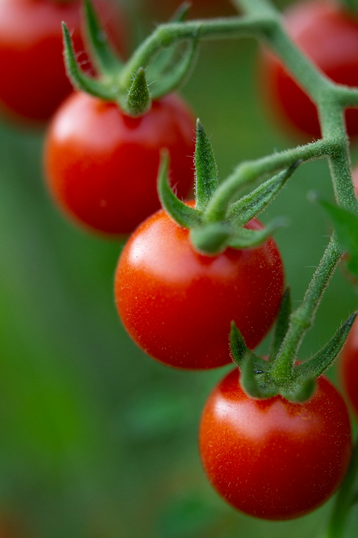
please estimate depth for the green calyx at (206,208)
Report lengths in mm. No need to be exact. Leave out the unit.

165

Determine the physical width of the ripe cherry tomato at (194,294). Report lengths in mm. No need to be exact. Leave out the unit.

26

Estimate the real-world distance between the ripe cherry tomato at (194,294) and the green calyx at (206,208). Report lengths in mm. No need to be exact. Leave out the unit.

14

